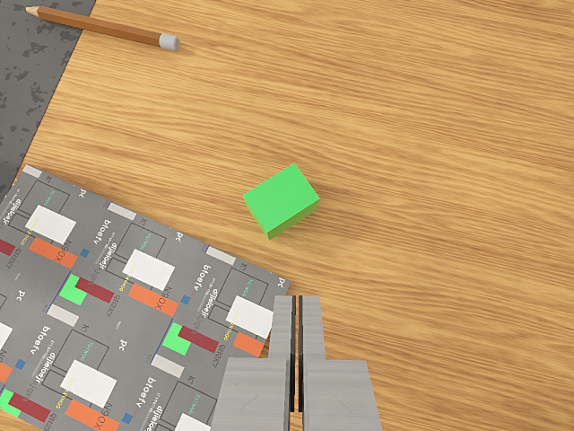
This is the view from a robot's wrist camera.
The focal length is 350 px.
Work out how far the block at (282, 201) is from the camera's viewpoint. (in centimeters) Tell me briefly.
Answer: 21.7 centimeters or so.
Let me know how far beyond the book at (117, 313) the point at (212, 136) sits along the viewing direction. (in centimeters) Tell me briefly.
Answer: Estimated 4.3 centimeters.
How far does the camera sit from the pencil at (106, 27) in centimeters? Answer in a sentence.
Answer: The camera is 26.9 centimeters from the pencil at (106, 27).
